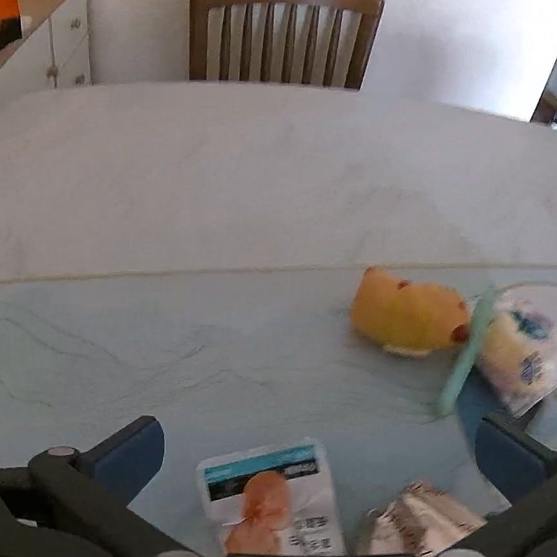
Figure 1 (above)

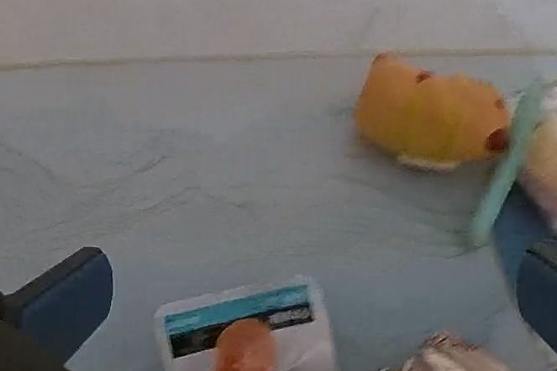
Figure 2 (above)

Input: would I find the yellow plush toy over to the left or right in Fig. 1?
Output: right
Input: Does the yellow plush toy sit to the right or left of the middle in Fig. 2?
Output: right
